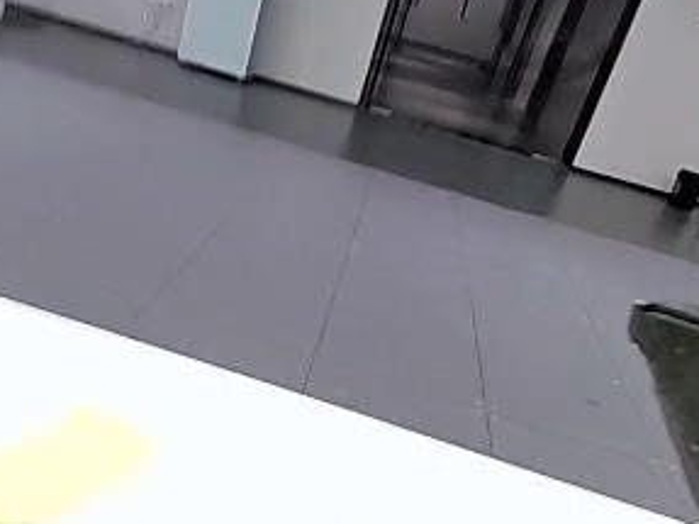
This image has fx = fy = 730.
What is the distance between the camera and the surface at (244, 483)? Estimated at 36.9 centimeters.
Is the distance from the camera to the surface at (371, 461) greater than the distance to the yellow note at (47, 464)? Yes
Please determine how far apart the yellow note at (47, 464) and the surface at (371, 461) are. Looks like 17.7 centimeters.
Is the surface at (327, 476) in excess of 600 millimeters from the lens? No
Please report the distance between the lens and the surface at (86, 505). Its depth is about 32.2 centimeters.
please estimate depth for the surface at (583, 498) 45.2 centimeters, roughly.
